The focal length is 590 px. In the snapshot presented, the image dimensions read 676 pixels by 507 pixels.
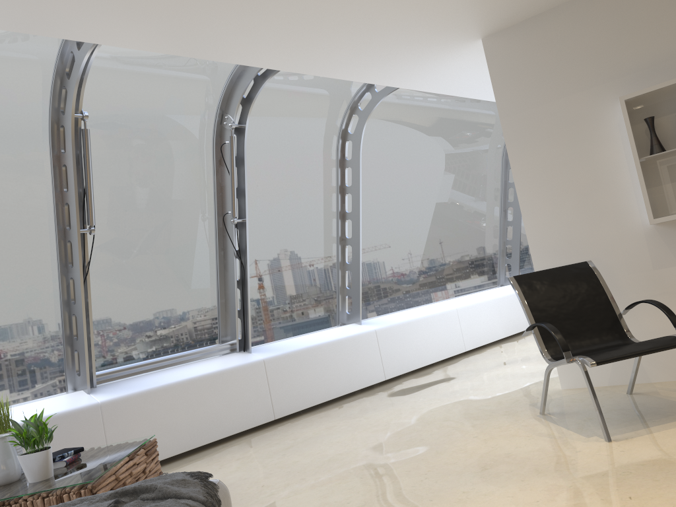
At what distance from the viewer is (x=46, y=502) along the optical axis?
280cm

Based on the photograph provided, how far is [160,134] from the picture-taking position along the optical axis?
5171 mm

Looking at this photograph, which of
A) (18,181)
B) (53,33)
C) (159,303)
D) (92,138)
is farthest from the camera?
(159,303)

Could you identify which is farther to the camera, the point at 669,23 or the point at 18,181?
the point at 18,181

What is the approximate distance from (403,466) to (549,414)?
116 cm

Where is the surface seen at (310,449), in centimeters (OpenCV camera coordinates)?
(-20, 144, 432)

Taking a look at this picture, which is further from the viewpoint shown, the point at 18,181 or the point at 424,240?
the point at 424,240

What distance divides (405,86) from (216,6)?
8.17 feet

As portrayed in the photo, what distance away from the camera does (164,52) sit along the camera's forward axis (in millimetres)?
3953

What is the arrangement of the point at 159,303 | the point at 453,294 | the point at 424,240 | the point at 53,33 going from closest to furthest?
1. the point at 53,33
2. the point at 159,303
3. the point at 424,240
4. the point at 453,294

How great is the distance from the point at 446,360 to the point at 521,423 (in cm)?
370

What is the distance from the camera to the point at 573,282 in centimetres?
406

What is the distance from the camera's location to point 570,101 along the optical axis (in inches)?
175

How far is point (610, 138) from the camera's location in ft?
14.1

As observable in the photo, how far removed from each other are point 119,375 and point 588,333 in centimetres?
371

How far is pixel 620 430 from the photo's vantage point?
3300 millimetres

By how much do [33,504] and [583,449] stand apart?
278 cm

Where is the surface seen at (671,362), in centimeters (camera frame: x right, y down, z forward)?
(237, 77, 416)

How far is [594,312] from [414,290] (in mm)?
3966

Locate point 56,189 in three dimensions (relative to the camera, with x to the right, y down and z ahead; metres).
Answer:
(-2.21, -0.51, 4.60)

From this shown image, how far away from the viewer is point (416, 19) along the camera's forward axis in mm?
4225

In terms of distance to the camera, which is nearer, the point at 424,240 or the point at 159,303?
the point at 159,303

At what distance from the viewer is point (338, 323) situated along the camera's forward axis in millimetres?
6907
